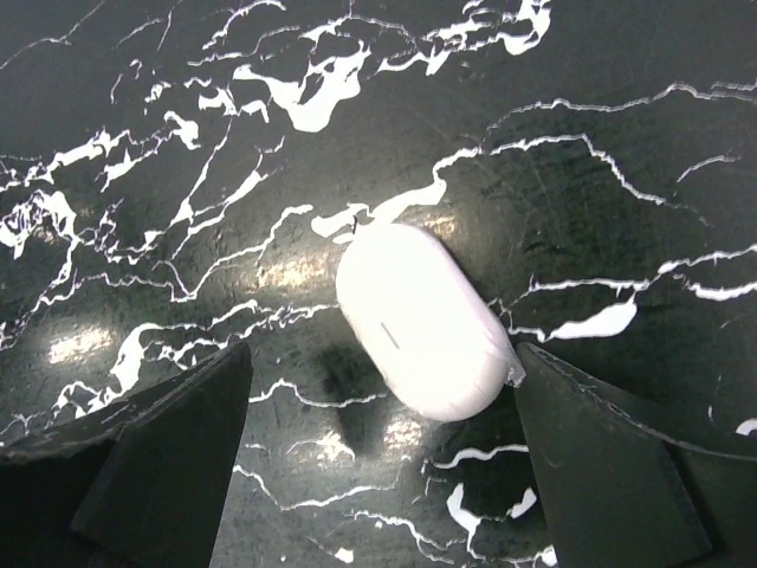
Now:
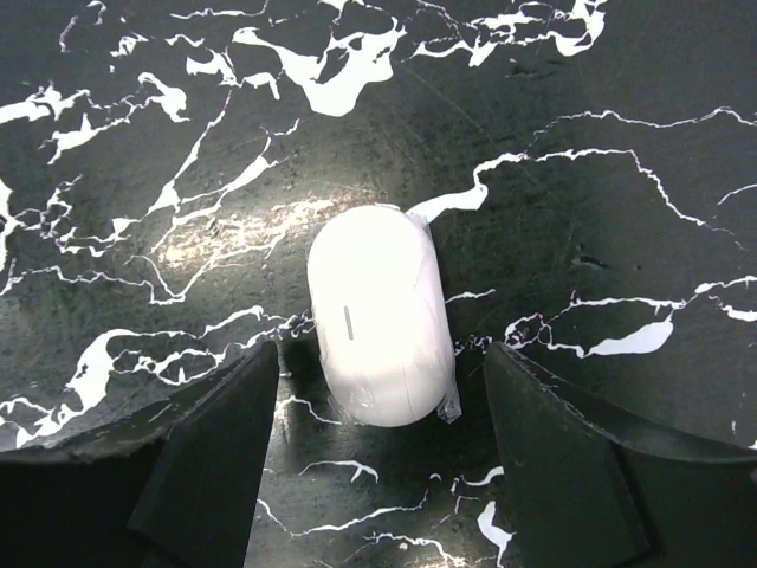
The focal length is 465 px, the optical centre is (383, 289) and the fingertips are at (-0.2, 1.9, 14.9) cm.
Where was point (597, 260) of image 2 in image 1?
[554, 245]
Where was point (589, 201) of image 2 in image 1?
[543, 188]
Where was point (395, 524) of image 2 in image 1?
[371, 503]
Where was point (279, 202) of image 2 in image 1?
[269, 209]
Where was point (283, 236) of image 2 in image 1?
[272, 238]
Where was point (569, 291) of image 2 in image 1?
[527, 276]
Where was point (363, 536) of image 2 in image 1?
[343, 513]
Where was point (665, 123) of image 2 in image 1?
[616, 107]
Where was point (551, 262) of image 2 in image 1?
[508, 248]
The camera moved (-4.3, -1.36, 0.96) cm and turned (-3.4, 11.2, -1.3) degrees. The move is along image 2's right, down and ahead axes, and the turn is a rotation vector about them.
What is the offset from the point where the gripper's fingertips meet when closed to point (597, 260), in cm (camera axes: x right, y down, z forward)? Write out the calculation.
Same point in image 1: (554, 245)
Lens distortion: small
With the camera's turn undone = (554, 245) rotated by (3.4, -11.2, 1.3) degrees = (459, 223)
Parallax in x = 459 - 597 = -138 px
Pixels from centre = 459 - 383 = 76 px
Depth = (focal length * move right - pixels from centre * move ahead) / parallax = (465 * (-4.3) - 76 * 0.96) / (-138) = (-1999.5 - 72.96) / (-138) = -2072.46 / (-138) = 15.0 cm
Right of the camera = (x - centre x) * depth / focal length = (597 - 383) * 15.0 / 465 = 6.9 cm
Down from the camera = (y - centre y) * depth / focal length = (260 - 289) * 15.0 / 465 = -0.9 cm
From the fingertips = (right, down, depth) - fingertips = (6.9, -0.9, 15.0) - (-0.2, 1.9, 14.9) = (7.1, -2.8, 0.1) cm
Between the fingers? no
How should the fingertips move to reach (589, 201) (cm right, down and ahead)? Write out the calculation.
Same point in image 1: (543, 188)
Lens distortion: small
With the camera's turn undone = (543, 188) rotated by (3.4, -11.2, 1.3) degrees = (451, 167)
Parallax in x = 451 - 589 = -138 px
Pixels from centre = 451 - 383 = 68 px
Depth = (focal length * move right - pixels from centre * move ahead) / parallax = (465 * (-4.3) - 68 * 0.96) / (-138) = (-1999.5 - 65.28) / (-138) = -2064.78 / (-138) = 15.0 cm
Right of the camera = (x - centre x) * depth / focal length = (589 - 383) * 15.0 / 465 = 6.6 cm
Down from the camera = (y - centre y) * depth / focal length = (201 - 289) * 15.0 / 465 = -2.8 cm
From the fingertips = (right, down, depth) - fingertips = (6.6, -2.8, 15.0) - (-0.2, 1.9, 14.9) = (6.8, -4.7, 0.1) cm
Between the fingers? no
